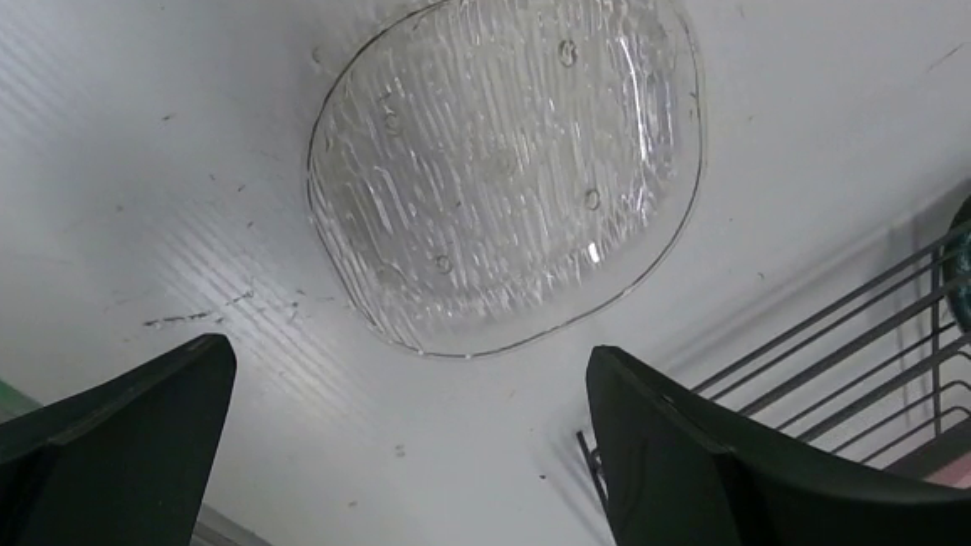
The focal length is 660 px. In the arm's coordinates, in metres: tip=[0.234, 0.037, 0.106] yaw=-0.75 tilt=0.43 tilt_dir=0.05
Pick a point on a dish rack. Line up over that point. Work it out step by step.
Dish rack: at (864, 380)
Spot straight below the gripper: (329, 176)
Offset right in the picture ≈ 0.316 m
Offset up in the picture ≈ -0.175 m
Picture right, in the arm's axes = (cos(yaw), sin(yaw)) = (cos(-0.75), sin(-0.75)) = (0.732, -0.682)
Picture up, in the arm's axes = (-sin(yaw), cos(yaw)) = (0.682, 0.732)
Move = offset right × picture right + offset up × picture up = 0.316 × (0.732, -0.682) + (-0.175) × (0.682, 0.732) = (0.112, -0.344) m
New position = tip + move = (0.234, 0.037) + (0.112, -0.344) = (0.346, -0.307) m
Distance to move = √(0.112² + (-0.344)²) = 0.362 m
Already lined up (within 0.02 m)? 0.362 ≥ 0.02, so no
